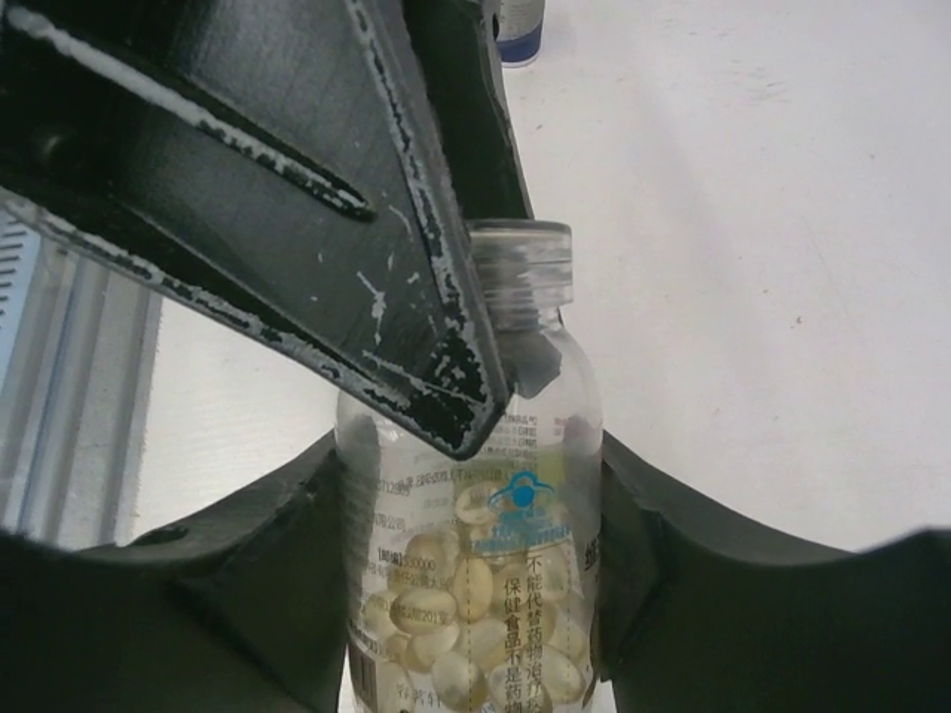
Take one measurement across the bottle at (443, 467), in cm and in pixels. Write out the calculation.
Physical size: about 4.6 cm
Edge pixels: (346, 467), (599, 467)
Size in pixels = 599 - 346 = 253 px
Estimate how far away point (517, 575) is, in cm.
9.2
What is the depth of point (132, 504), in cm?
31.5
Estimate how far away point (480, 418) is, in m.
0.08
